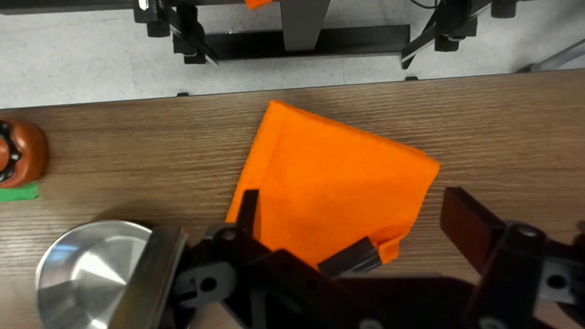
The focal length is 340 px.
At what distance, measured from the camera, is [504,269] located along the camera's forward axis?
0.297ft

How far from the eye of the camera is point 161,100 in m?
0.302

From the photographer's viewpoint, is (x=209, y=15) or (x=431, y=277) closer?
(x=431, y=277)

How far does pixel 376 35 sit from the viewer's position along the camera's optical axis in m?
0.906

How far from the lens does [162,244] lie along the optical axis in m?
0.104

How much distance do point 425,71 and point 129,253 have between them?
0.911 meters

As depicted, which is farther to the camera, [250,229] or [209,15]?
[209,15]

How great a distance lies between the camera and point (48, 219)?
1.047 feet

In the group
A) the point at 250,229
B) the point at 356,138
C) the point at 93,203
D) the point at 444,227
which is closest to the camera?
the point at 250,229

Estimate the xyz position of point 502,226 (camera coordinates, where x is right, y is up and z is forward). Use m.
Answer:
(0.078, -0.023, 0.126)

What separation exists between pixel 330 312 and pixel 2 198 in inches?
14.62

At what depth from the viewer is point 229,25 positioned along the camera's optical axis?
937 millimetres

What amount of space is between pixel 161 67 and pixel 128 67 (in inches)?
3.84

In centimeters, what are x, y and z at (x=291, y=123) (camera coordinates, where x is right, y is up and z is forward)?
(-0.2, 3.6, 28.5)

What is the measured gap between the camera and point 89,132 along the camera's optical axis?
0.307 m

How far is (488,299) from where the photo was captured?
0.251ft

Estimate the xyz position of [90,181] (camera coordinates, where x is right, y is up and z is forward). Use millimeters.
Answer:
(-191, -15, 314)

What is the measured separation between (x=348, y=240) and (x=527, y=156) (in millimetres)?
184

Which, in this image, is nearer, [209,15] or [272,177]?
[272,177]

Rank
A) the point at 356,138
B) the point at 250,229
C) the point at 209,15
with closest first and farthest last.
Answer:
the point at 250,229 < the point at 356,138 < the point at 209,15

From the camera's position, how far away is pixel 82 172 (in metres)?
0.313

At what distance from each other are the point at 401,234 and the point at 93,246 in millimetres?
288
